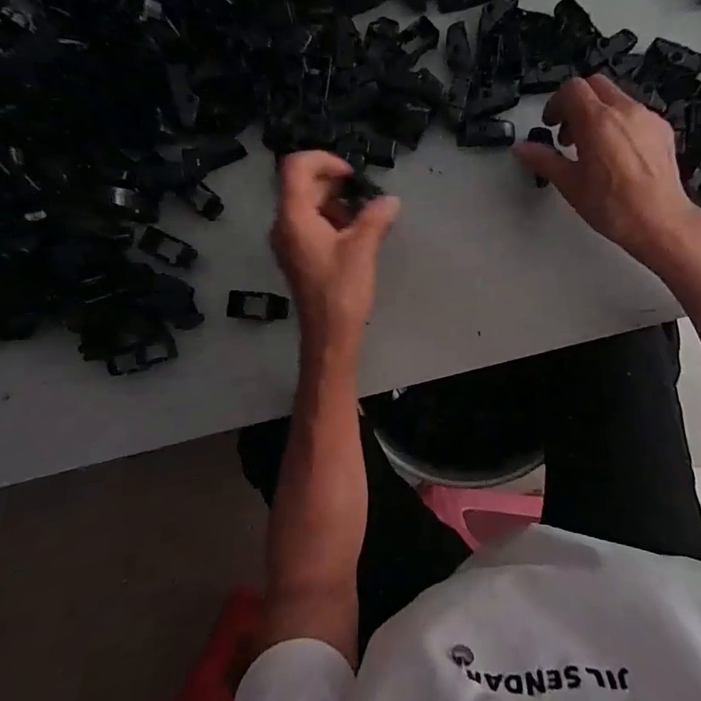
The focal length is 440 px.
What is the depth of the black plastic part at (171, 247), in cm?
37.2
